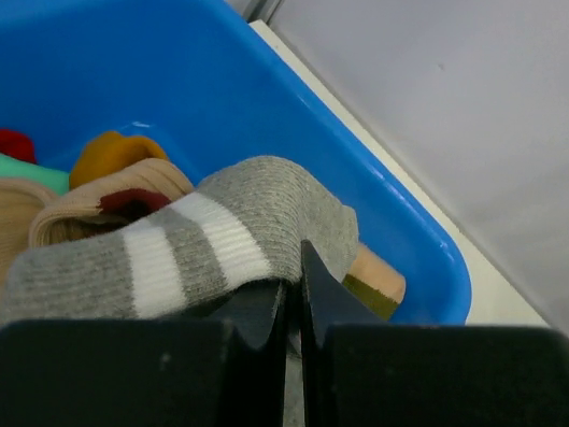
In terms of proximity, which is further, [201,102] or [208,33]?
[201,102]

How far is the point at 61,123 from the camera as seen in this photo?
280mm

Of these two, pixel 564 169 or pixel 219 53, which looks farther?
pixel 564 169

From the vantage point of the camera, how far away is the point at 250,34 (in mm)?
280

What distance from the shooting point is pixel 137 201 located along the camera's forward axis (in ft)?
0.512

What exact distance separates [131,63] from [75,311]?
24.1cm

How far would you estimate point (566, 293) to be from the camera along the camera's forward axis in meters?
0.523

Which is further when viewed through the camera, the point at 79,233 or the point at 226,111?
the point at 226,111

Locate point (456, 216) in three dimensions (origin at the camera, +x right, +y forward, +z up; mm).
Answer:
(226, 545, -4)

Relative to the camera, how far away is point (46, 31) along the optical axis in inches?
8.58

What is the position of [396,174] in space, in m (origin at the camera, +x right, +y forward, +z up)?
(0.137, 0.511, 0.047)

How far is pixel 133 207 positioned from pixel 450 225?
445mm

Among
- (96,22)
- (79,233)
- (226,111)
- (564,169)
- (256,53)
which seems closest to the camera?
(79,233)

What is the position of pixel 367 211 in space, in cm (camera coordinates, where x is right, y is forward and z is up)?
(5.9, 29.8, 0.2)

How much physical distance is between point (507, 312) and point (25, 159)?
51.3 centimetres

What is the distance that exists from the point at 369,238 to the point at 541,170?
28.3 centimetres

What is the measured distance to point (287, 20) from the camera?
522 mm

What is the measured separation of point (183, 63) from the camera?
306 mm

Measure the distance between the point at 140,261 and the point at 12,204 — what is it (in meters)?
0.142

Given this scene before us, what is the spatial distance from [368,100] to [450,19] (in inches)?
5.27

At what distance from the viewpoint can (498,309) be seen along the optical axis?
49.4 cm

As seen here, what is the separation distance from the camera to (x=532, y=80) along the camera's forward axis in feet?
1.365

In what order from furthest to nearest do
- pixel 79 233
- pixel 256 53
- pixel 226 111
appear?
pixel 226 111
pixel 256 53
pixel 79 233
